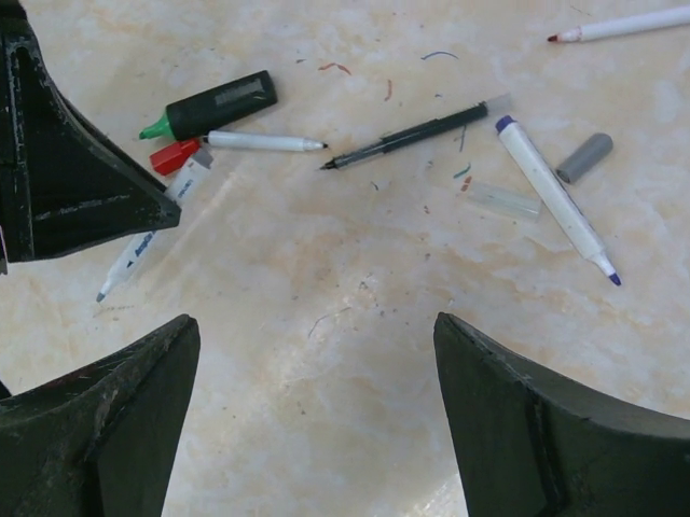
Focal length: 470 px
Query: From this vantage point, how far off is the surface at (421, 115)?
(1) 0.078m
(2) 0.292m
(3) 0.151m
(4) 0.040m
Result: 2
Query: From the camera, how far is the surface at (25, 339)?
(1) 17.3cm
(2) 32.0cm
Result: 2
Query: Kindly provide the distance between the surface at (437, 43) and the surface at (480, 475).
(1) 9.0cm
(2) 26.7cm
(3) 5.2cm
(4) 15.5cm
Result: 2
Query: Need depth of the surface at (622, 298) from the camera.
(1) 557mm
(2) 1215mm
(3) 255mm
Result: 3
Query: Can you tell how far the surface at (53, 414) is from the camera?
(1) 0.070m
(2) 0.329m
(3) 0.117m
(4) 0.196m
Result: 1
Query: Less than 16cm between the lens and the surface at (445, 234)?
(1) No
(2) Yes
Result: 1
